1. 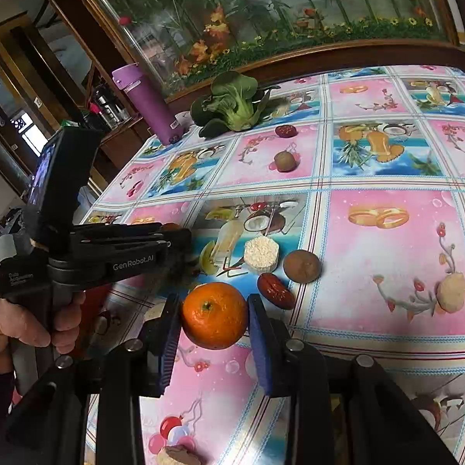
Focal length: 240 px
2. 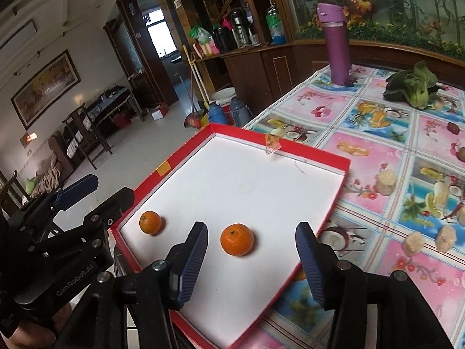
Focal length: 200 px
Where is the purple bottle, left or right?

right

